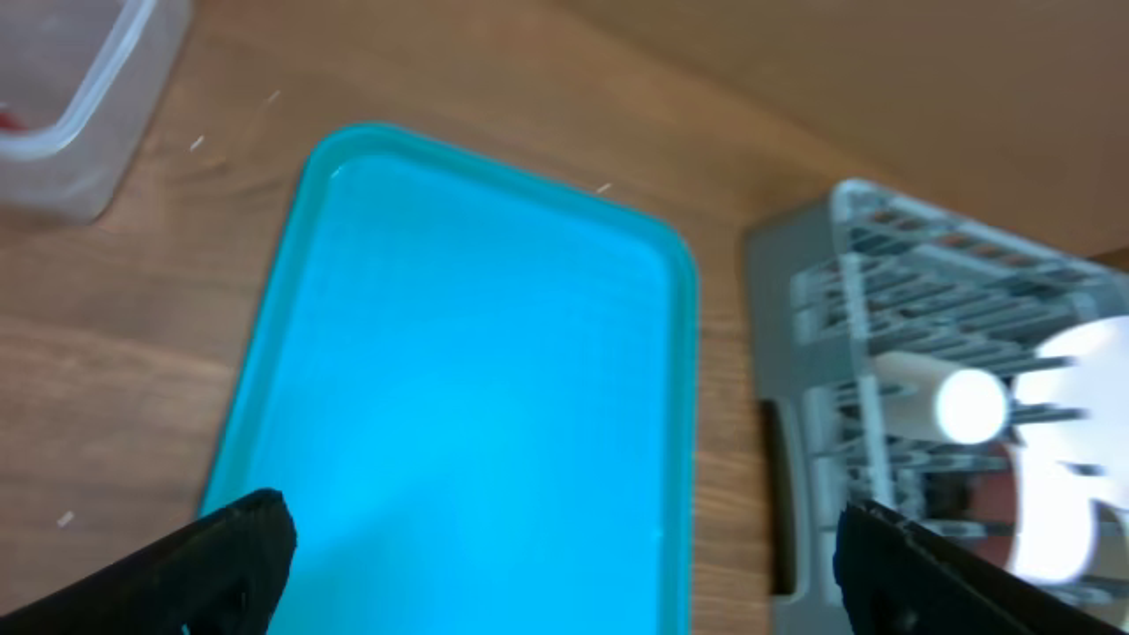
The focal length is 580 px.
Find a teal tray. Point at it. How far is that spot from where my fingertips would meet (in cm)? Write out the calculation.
Where the fingertips would meet: at (560, 521), depth ≈ 9.5 cm
Teal tray: at (461, 422), depth ≈ 37.0 cm
Forward = object depth - fingertip depth = 37.0 - 9.5 = 27.5 cm
Right of the fingertips ≈ -6.7 cm
Down from the fingertips ≈ 3.3 cm
Distance = sqrt(forward^2 + right^2 + down^2) = sqrt(27.5^2 + (-6.7)^2 + 3.3^2) = 28.5 cm
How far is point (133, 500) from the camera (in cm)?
28.6
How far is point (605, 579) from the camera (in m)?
0.385
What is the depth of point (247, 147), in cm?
35.7
